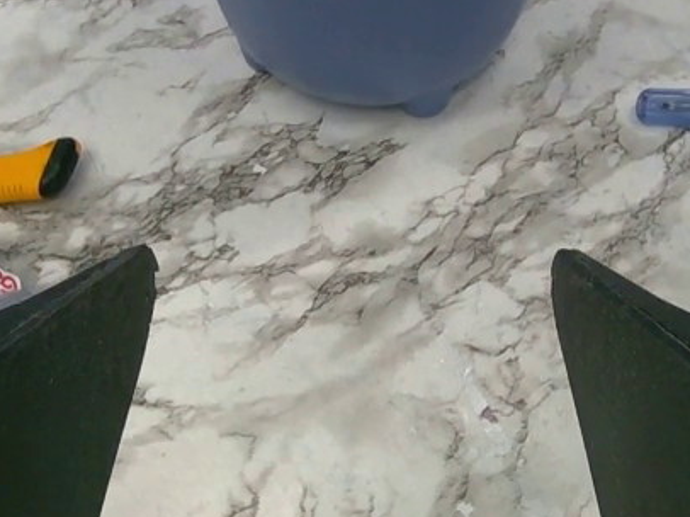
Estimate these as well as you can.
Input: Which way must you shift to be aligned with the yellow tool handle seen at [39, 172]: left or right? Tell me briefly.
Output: Pretty sure it's left.
